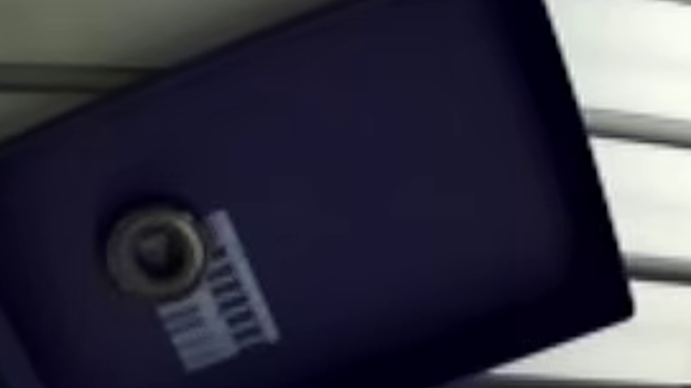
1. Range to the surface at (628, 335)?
About 0.35 metres
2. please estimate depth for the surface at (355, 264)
About 0.33 metres
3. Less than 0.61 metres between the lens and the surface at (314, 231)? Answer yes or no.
Yes
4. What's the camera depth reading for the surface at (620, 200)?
About 0.33 metres
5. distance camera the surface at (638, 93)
About 0.32 metres
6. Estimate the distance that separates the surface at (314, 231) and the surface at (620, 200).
About 0.11 metres
